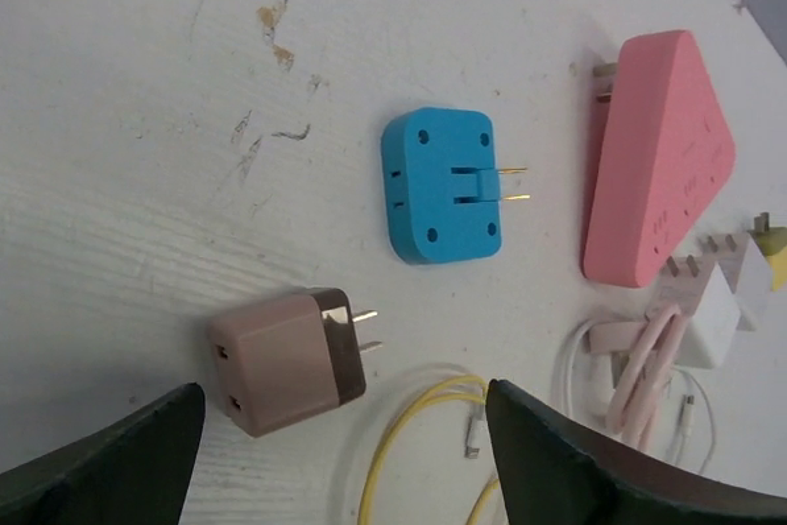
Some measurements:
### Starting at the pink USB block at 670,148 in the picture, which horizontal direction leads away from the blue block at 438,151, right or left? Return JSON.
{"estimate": "right"}

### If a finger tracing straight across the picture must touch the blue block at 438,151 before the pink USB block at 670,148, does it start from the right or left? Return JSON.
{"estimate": "left"}

